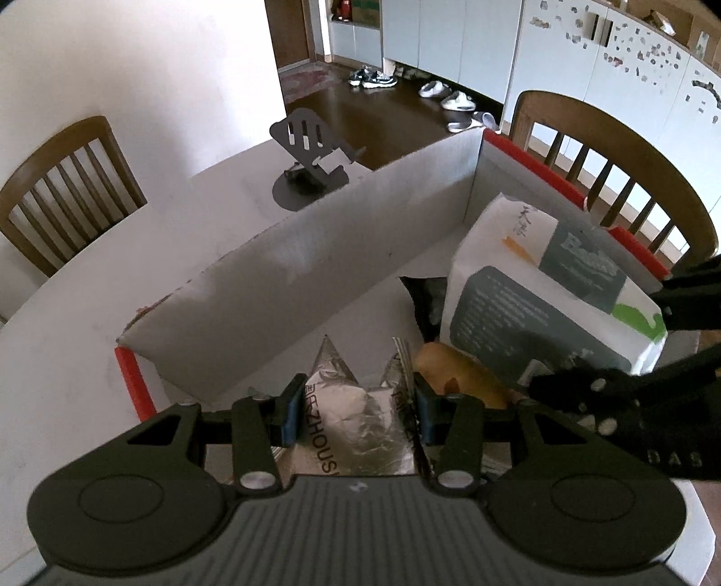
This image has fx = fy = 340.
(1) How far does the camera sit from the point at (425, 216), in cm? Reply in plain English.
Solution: From where the picture was taken, the point at (425, 216) is about 25.3 cm away.
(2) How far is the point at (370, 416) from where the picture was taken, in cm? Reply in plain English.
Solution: The estimated depth of the point at (370, 416) from the camera is 11.3 cm.
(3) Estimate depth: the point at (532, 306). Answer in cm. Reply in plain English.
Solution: From the viewpoint of this photo, the point at (532, 306) is 13.6 cm away.
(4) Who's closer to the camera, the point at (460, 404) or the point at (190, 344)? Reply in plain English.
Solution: For the point at (460, 404) versus the point at (190, 344), closer to the camera is the point at (460, 404).
